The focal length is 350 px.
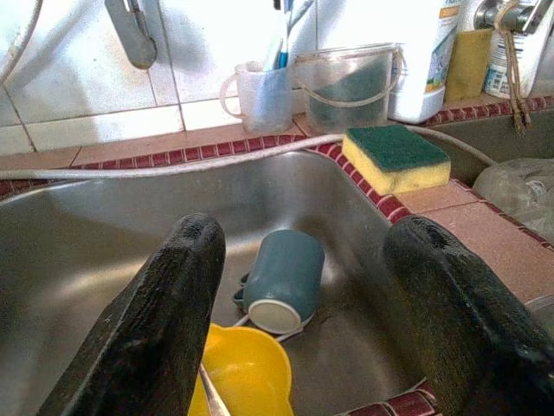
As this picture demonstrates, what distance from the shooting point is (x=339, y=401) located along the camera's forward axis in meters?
0.31

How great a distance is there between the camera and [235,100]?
45.9 cm

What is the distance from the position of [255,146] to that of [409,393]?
1.055ft

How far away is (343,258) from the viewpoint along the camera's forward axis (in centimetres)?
40.3

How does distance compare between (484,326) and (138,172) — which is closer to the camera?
(484,326)

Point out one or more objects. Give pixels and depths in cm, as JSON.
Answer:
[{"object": "blue-grey cup", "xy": [284, 278], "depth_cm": 36.0}, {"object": "yellow cup", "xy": [245, 378], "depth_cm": 31.5}]

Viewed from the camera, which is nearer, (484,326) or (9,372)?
(484,326)

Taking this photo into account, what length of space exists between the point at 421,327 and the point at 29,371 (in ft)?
1.37

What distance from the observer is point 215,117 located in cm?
47.5

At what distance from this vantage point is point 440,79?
432mm

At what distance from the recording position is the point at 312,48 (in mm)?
461

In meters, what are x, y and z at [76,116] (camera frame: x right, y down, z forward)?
(-0.252, -0.110, 0.434)

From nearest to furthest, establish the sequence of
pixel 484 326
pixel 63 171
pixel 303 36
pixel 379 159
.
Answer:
pixel 484 326 → pixel 379 159 → pixel 63 171 → pixel 303 36

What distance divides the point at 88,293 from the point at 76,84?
253 millimetres

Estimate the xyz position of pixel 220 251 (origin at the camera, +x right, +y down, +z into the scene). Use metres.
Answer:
(-0.017, 0.014, 0.102)

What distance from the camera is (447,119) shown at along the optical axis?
0.47m

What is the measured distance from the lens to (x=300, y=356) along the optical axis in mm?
350

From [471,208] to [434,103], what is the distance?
21.2 cm
